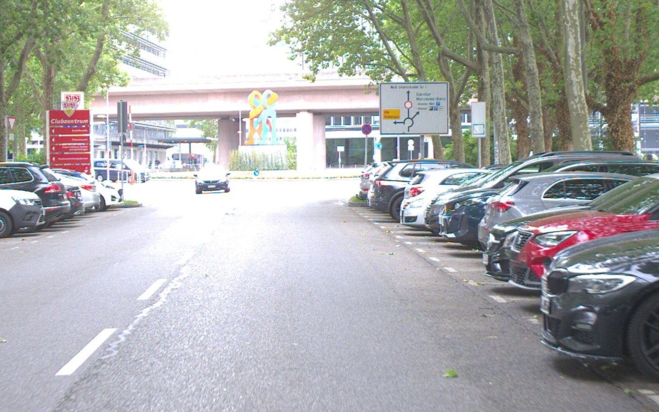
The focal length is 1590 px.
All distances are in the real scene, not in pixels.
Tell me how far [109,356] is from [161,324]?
265 cm

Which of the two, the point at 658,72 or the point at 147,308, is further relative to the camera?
the point at 658,72

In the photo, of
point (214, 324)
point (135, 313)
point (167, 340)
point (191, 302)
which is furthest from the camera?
point (191, 302)

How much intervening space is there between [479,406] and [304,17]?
190 ft

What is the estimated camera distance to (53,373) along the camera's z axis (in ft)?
37.3

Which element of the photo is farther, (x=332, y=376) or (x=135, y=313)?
(x=135, y=313)

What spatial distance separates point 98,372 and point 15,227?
81.3 ft

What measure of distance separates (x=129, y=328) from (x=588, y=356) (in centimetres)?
494

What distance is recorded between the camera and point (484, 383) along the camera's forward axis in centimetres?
1104

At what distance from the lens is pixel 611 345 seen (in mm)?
11037

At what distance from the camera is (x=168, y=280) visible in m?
20.3

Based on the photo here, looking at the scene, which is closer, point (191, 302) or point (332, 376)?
point (332, 376)

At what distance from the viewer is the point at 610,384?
1107cm

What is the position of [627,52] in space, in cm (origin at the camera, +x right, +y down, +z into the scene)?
(1267, -650, 6768)

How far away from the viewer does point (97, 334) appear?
46.0 feet

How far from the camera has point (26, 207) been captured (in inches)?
1400

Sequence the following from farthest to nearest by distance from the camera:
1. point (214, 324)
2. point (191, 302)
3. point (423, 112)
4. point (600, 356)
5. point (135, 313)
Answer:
1. point (423, 112)
2. point (191, 302)
3. point (135, 313)
4. point (214, 324)
5. point (600, 356)

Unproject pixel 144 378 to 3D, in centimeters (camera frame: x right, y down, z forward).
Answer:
(-129, 120, 1107)

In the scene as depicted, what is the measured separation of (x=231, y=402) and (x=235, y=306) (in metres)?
6.67

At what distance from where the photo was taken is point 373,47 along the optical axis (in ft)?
226

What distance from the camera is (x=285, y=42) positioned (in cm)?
6625

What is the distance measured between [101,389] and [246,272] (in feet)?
37.0

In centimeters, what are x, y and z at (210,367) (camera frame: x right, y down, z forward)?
(-89, 119, 1179)
